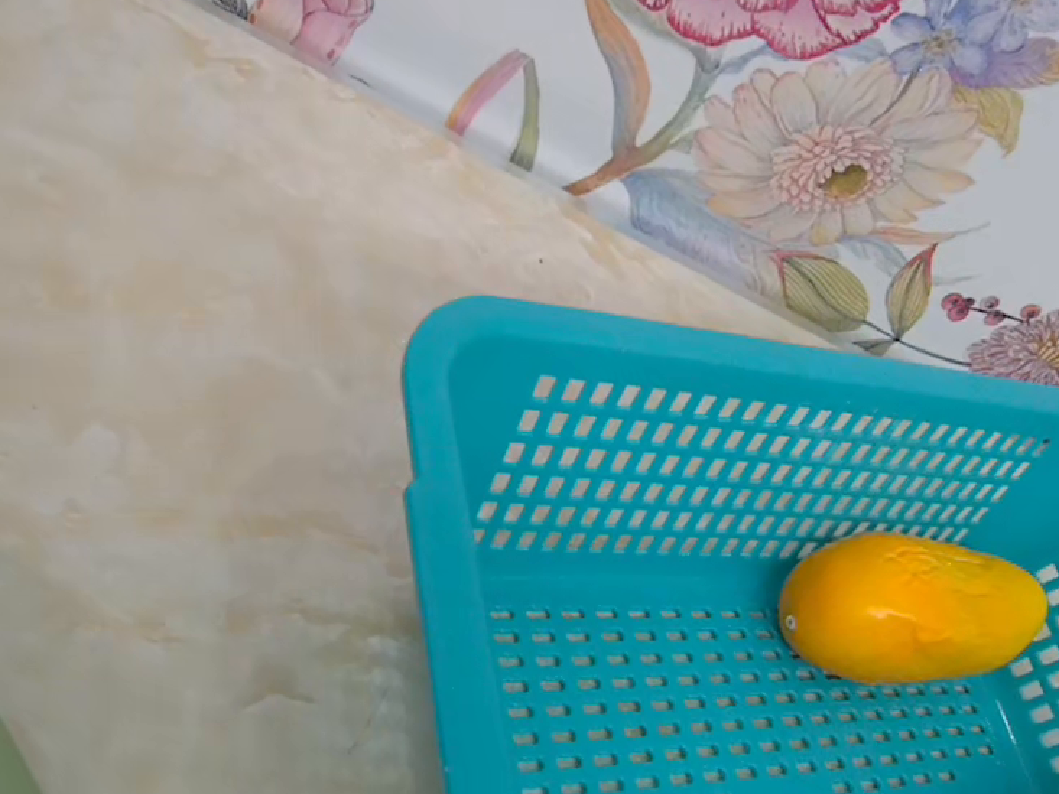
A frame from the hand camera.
From the camera, how far is the yellow mango at (903, 608) (mm)? A rough figure will do.
373
Would you mind estimating how wide the yellow mango at (903, 608) is (mm)? A rough figure will do.
53
